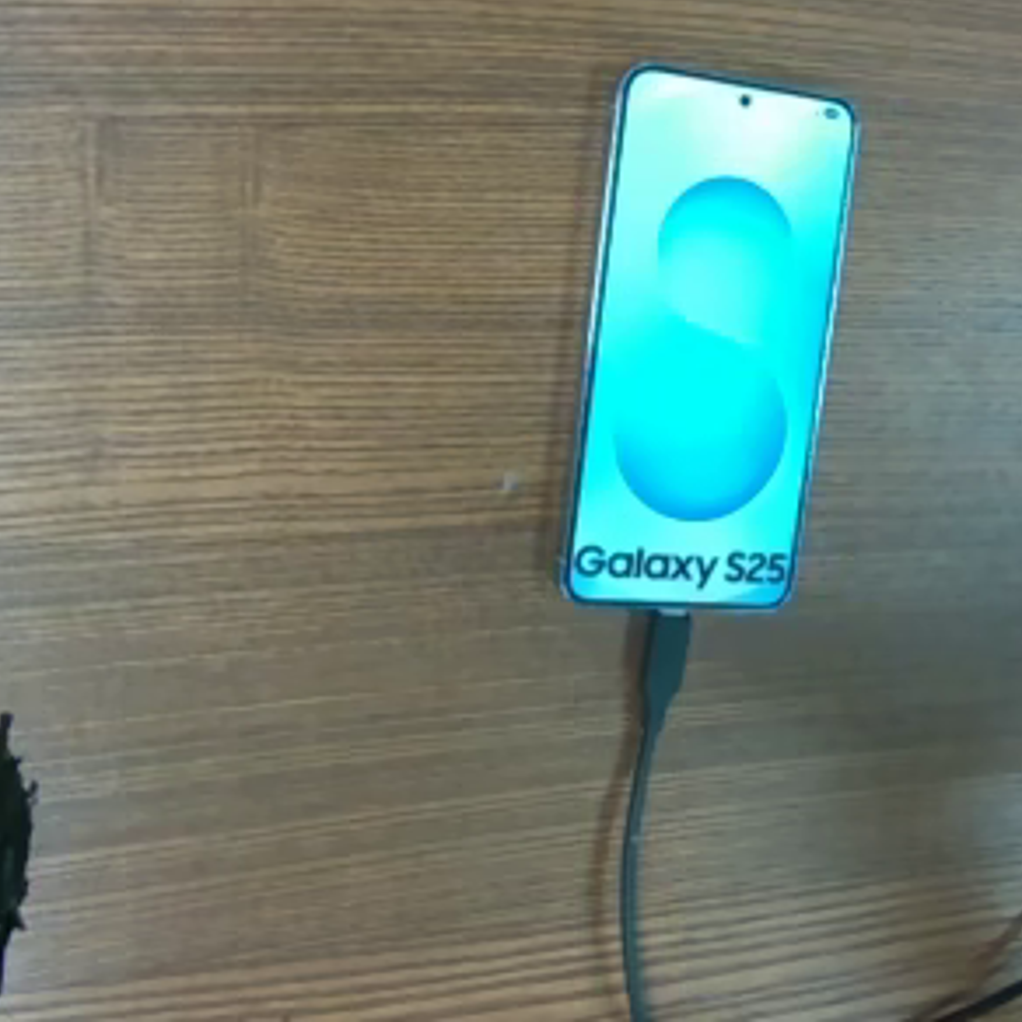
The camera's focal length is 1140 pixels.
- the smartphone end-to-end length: 5.7 inches
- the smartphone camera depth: 12.2 inches
